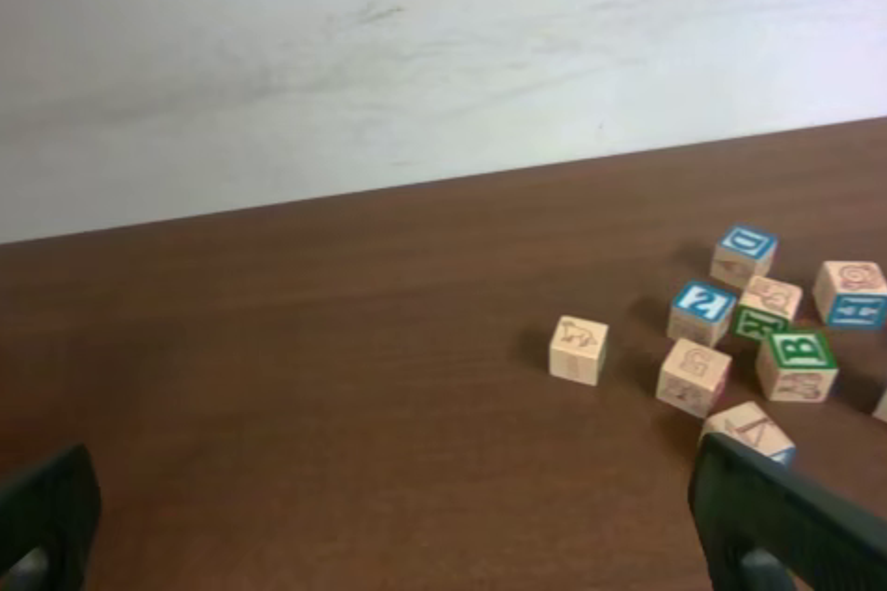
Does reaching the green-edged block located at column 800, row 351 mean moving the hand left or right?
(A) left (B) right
B

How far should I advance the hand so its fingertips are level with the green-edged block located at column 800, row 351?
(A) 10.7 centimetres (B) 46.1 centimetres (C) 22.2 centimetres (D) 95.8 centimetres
C

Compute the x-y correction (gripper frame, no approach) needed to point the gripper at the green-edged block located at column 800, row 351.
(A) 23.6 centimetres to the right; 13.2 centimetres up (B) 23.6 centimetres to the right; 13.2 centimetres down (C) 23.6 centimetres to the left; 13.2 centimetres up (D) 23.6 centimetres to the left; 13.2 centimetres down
B

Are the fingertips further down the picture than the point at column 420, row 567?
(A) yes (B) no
B

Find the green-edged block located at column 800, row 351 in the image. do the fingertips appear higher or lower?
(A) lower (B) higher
A

